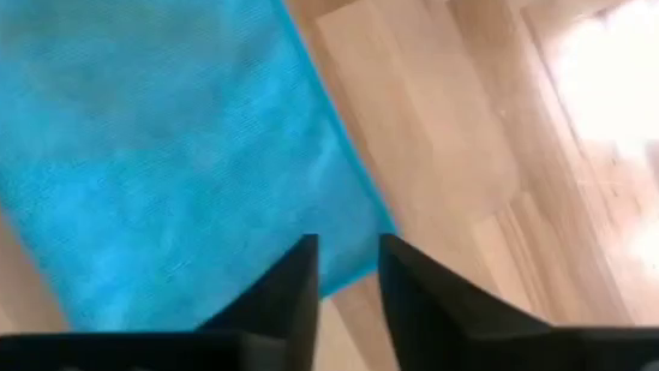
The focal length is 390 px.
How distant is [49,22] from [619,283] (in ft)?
1.141

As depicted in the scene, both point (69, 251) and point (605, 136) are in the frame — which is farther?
point (605, 136)

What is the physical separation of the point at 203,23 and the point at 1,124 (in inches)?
3.82

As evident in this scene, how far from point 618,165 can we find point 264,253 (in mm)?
230

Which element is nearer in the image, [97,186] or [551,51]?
[97,186]

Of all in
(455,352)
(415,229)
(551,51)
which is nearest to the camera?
(455,352)

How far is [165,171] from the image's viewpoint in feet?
0.578

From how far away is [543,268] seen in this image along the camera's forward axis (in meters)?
0.237

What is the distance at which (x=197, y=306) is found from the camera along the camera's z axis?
0.181 meters

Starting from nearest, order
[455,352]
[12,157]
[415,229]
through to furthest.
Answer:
1. [455,352]
2. [12,157]
3. [415,229]

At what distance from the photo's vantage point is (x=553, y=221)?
0.239m

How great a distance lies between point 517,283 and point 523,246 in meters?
0.022

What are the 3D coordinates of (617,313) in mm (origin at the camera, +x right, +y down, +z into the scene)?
(183, 82, 254)

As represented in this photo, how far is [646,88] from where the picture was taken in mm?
259

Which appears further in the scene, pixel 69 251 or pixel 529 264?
pixel 529 264

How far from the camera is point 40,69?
6.37 inches

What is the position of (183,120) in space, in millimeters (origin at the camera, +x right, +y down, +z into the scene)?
(-68, -30, 178)

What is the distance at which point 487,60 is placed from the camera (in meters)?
0.225

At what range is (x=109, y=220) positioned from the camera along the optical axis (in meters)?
0.170

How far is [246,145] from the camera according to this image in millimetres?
187

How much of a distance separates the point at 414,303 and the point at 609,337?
0.041m

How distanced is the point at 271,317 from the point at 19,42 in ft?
0.584

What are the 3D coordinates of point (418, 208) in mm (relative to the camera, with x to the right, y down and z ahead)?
(48, 12, 214)
